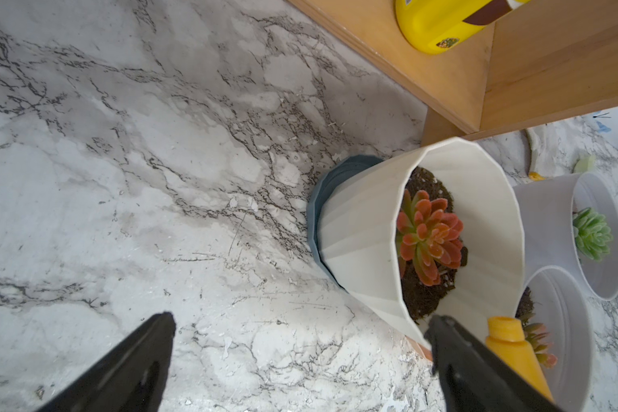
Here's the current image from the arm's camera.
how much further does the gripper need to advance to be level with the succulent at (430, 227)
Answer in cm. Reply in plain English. Only counting the approach direction, the succulent at (430, 227) is forward of the fingertip plane by 9.6 centimetres.
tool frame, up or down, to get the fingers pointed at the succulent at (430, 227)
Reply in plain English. For pointing at the succulent at (430, 227), the required vertical shift in the tool frame is down.
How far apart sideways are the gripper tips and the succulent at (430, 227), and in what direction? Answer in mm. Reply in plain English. The side offset from the fingertips to the succulent at (430, 227) works out to 93 millimetres to the right.
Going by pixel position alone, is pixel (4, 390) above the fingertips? No.
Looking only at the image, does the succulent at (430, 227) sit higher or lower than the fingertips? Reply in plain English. In the image, the succulent at (430, 227) appears higher than the fingertips.
